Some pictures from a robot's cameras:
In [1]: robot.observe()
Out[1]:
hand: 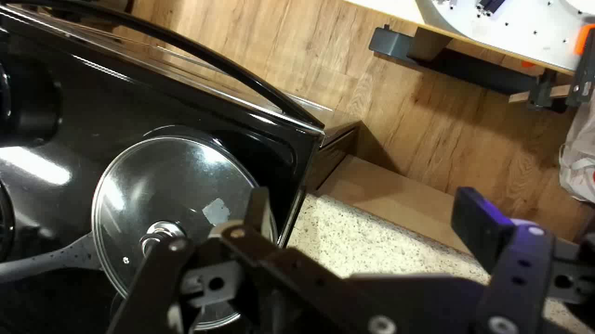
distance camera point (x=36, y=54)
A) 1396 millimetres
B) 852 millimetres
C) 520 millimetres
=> C)
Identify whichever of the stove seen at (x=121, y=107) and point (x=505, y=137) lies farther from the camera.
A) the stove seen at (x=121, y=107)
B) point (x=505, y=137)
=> B)
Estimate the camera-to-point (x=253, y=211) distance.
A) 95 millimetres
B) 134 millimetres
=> B)
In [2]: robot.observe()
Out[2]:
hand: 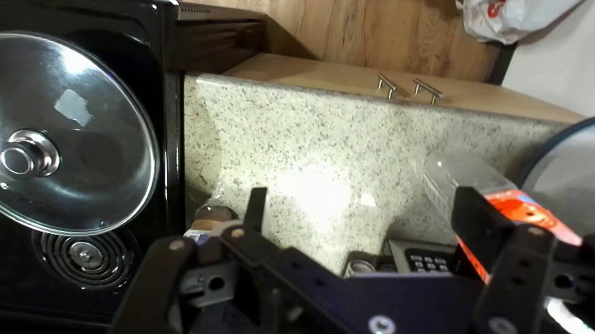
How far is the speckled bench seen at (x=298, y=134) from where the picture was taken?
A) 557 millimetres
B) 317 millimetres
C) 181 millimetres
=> A)
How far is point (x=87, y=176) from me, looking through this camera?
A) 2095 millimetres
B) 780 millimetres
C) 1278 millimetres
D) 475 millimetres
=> D)
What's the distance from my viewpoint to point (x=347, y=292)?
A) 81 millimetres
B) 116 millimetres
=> A)
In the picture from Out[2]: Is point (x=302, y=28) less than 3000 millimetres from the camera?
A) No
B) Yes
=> B)
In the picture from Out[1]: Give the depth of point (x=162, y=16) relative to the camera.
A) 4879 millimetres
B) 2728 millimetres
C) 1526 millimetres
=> C)
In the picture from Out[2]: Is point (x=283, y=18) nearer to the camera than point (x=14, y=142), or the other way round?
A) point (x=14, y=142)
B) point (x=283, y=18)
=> A)
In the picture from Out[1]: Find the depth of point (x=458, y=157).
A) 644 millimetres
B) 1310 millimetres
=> B)
